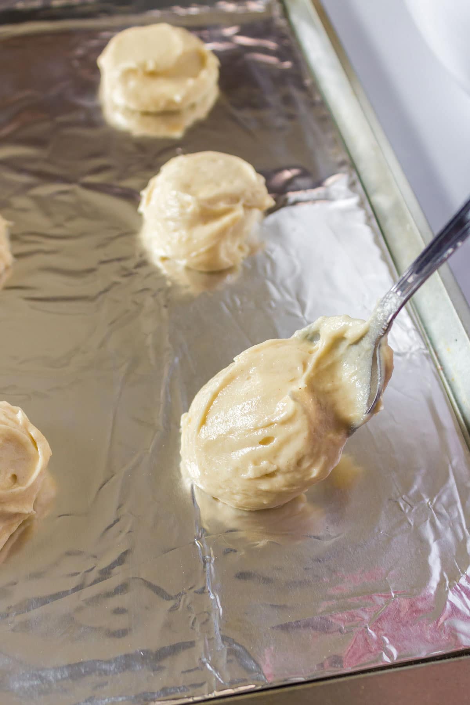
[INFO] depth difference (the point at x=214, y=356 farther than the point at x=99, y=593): 51 mm
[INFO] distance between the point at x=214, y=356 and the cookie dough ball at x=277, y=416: 59 mm
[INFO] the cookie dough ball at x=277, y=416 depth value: 270 mm
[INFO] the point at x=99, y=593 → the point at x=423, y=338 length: 141 mm
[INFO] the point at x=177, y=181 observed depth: 343 mm
